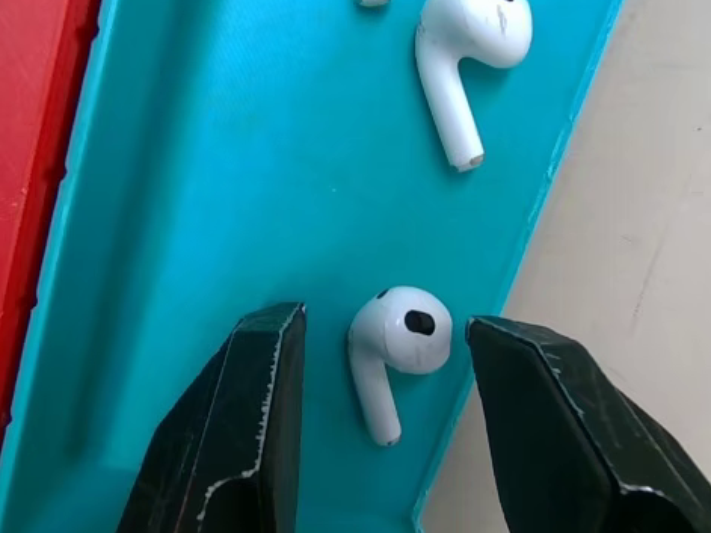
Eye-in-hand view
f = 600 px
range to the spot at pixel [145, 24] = 3.3 in
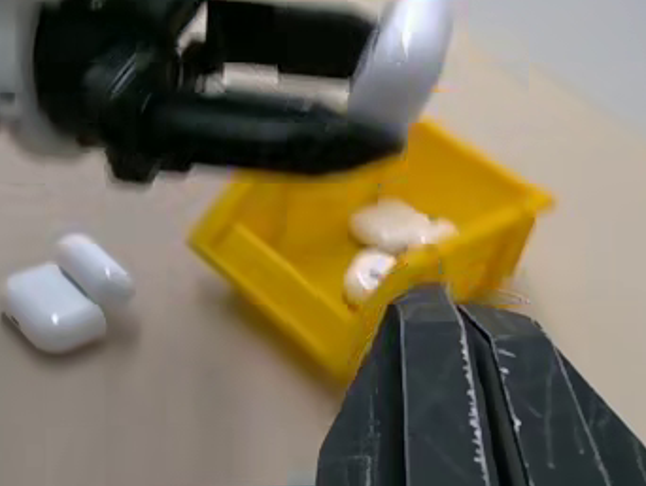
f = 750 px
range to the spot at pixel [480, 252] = 16.1 in
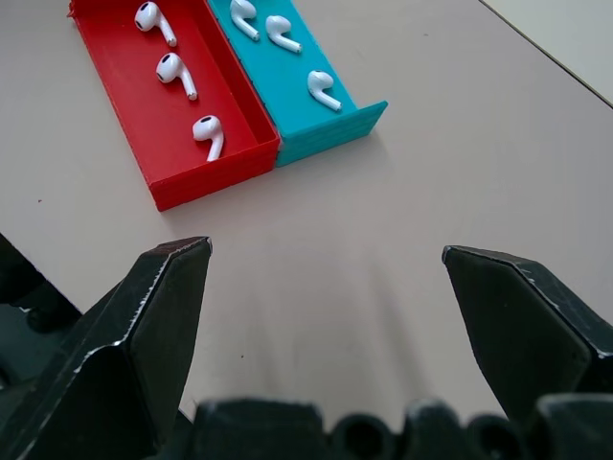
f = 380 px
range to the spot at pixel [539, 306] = 2.6 in
